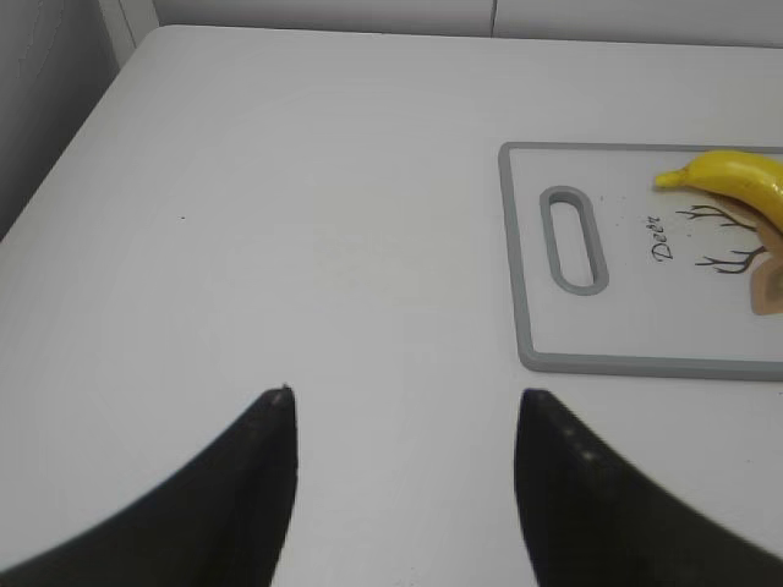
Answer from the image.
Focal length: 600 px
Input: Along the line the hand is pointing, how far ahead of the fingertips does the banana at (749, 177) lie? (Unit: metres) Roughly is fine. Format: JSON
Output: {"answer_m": 0.35}
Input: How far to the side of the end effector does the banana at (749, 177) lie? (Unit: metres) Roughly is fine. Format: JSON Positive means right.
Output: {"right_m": 0.26}
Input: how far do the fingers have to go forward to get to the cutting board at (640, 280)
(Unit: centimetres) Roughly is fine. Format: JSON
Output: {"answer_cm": 30}
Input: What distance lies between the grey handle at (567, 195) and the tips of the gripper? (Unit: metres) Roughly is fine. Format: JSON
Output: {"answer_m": 0.40}
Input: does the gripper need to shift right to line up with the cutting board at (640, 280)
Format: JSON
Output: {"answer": true}
